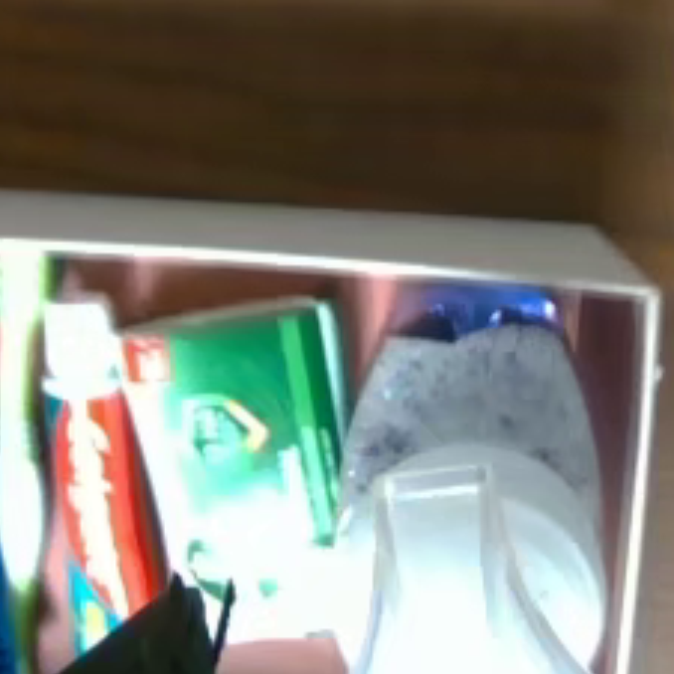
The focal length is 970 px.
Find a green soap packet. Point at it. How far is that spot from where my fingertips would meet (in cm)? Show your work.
Where the fingertips would meet: at (457, 667), depth ≈ 9.5 cm
Green soap packet: at (234, 371), depth ≈ 23.7 cm
Forward = object depth - fingertip depth = 23.7 - 9.5 = 14.2 cm
Right of the fingertips ≈ -5.5 cm
Down from the fingertips ≈ -2.0 cm
Total distance = √(forward² + right² + down²) = √(14.2² + (-5.5)² + (-2.0)²) = 15.4 cm
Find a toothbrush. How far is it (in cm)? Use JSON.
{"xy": [13, 490], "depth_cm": 26.0}
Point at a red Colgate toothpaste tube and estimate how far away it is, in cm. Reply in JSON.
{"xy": [99, 493], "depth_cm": 25.2}
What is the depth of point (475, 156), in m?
0.26
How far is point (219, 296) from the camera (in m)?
0.26
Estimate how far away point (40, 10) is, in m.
0.25
